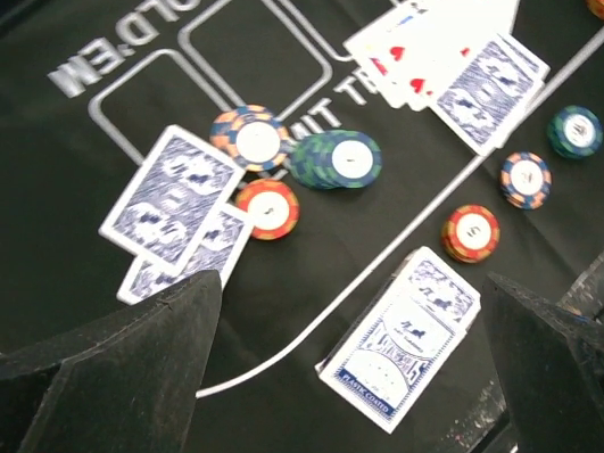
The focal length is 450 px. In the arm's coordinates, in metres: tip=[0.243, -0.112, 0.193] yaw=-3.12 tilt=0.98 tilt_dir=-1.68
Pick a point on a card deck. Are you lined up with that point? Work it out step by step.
Card deck: pixel (398, 342)
Going straight down, the gripper lands at: (304, 276)
Error right in the image ≈ 0.065 m
Error up in the image ≈ -0.045 m
Image right, in the arm's axes = (cos(yaw), sin(yaw)) = (cos(-3.12), sin(-3.12)) = (-1.000, -0.022)
Image up, in the arm's axes = (-sin(yaw), cos(yaw)) = (0.022, -1.000)
Move = error right × image right + error up × image up = 0.065 × (-1.000, -0.022) + (-0.045) × (0.022, -1.000) = (-0.066, 0.044) m
New position = tip + move = (0.243, -0.112) + (-0.066, 0.044) = (0.177, -0.068) m
Length of the move = √((-0.066)² + 0.044²) = 0.079 m
Lined up (within 0.02 m)? 0.079 ≥ 0.02, so no
